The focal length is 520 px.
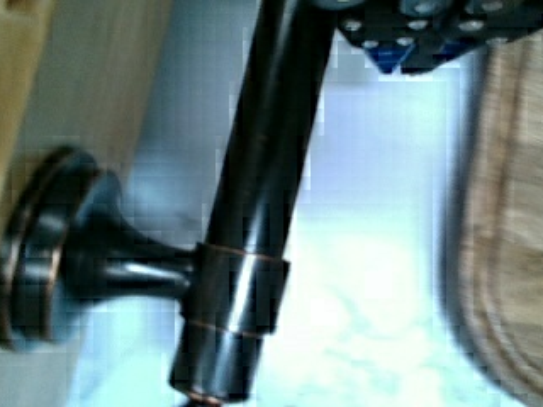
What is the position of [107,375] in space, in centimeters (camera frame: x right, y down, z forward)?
(-6.6, 7.0, 21.7)

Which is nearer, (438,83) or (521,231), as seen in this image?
(521,231)

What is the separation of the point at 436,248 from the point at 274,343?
81 millimetres

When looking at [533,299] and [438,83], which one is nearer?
[533,299]

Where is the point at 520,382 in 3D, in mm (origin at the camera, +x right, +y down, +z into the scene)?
(98, 71, 204)

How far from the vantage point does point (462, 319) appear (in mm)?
221

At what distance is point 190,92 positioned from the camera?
226 mm

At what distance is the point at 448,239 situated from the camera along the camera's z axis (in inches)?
8.87

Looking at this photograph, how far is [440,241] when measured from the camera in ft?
0.74

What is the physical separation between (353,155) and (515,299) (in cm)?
8.8

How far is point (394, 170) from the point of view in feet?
0.74

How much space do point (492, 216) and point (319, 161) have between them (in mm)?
74

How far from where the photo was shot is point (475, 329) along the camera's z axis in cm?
20.4

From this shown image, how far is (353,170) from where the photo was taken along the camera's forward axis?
0.23m

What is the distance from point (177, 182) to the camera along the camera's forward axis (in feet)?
0.73

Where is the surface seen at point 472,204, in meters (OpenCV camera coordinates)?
(0.081, 0.000, 0.208)

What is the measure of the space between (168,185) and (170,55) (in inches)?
2.22

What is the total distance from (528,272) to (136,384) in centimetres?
16.5

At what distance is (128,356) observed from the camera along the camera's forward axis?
218mm

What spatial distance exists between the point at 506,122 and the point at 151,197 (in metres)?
0.15
